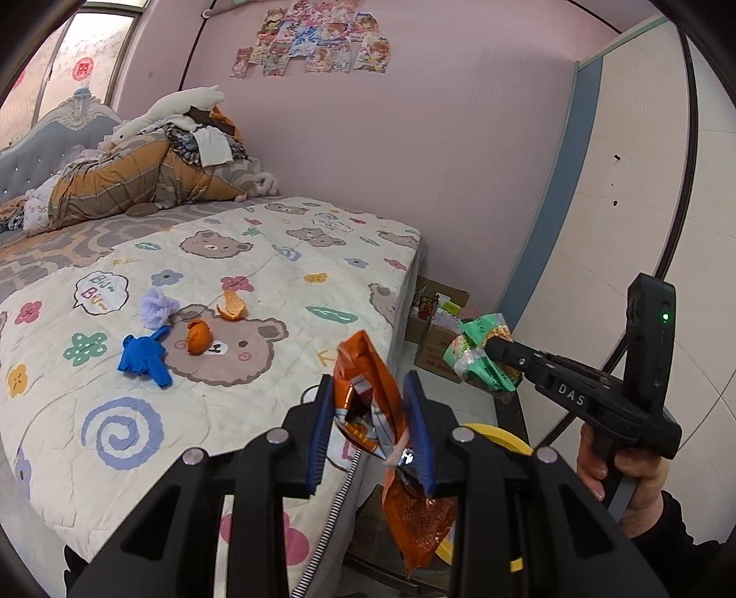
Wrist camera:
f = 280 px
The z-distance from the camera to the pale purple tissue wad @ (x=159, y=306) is 38.4 centimeters.
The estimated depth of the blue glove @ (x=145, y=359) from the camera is 30.2 centimeters.
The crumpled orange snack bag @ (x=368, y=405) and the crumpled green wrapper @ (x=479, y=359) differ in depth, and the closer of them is the crumpled orange snack bag.
